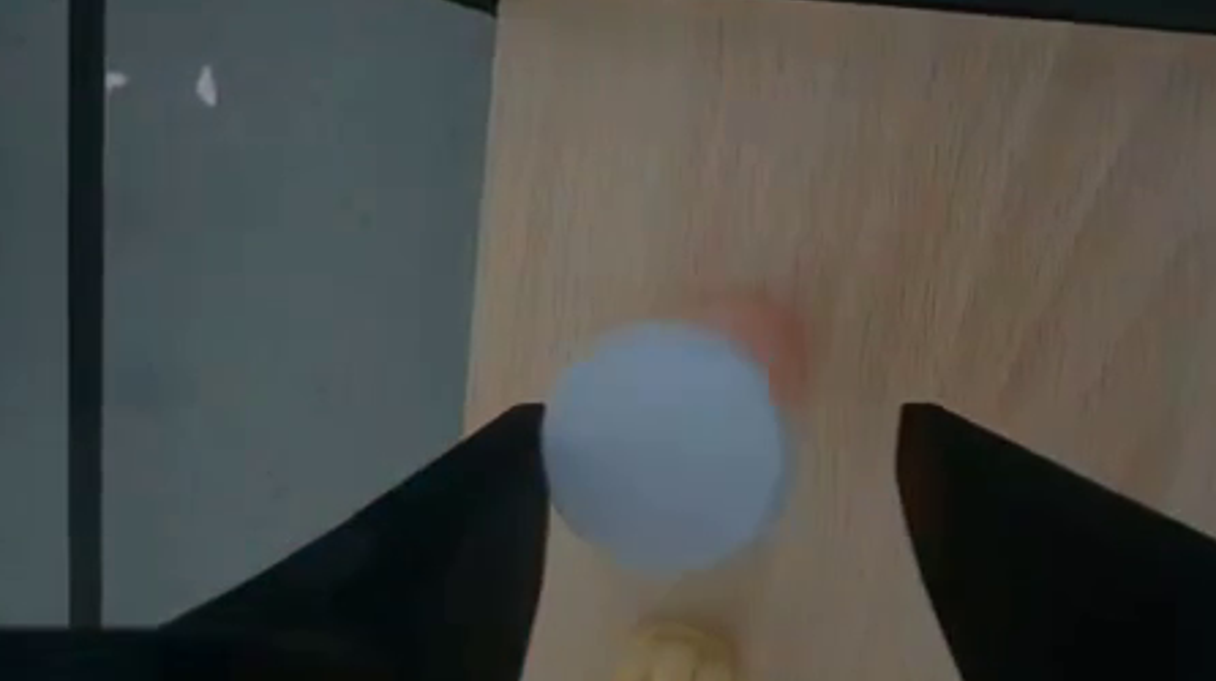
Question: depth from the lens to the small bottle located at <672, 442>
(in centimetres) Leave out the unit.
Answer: 8.8

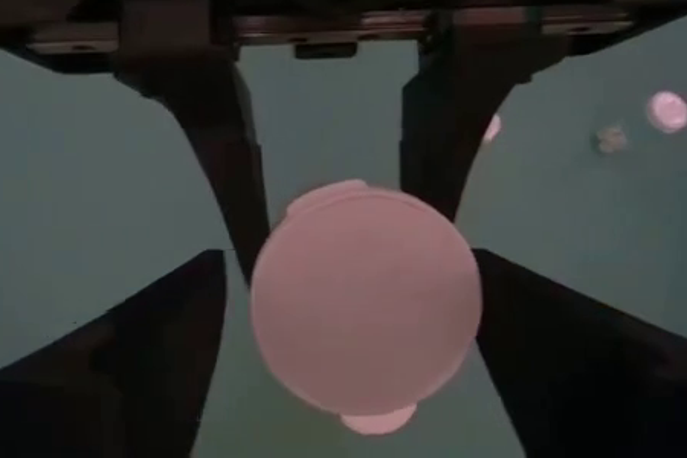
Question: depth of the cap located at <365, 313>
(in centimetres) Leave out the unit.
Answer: 10.1

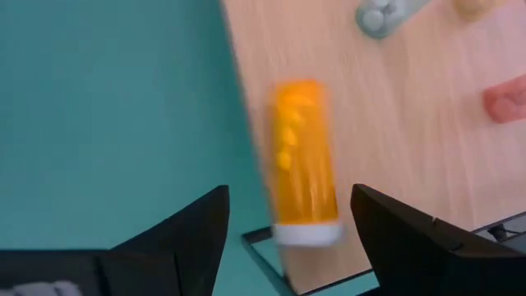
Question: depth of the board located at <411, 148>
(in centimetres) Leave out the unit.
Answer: 13.6

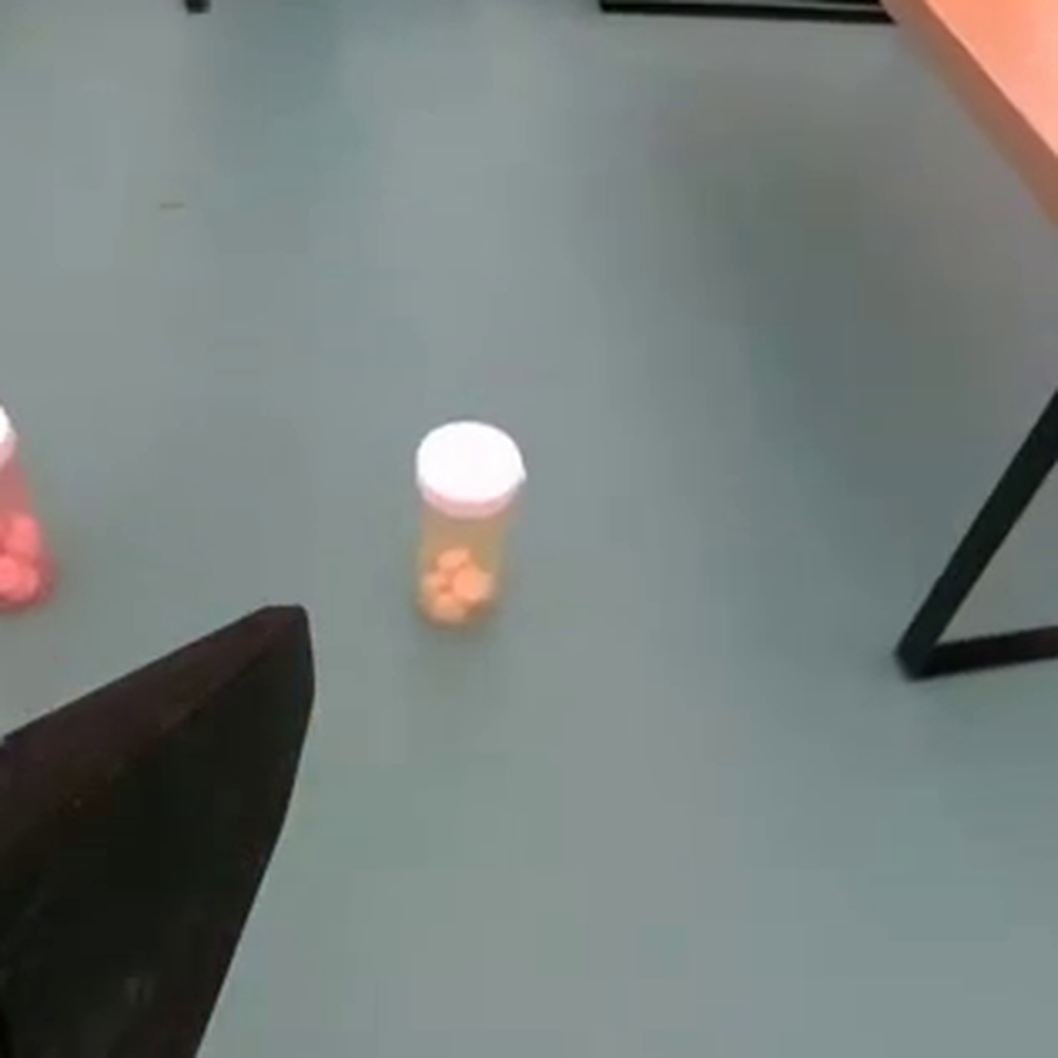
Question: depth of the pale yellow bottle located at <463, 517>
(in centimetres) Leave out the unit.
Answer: 27.3

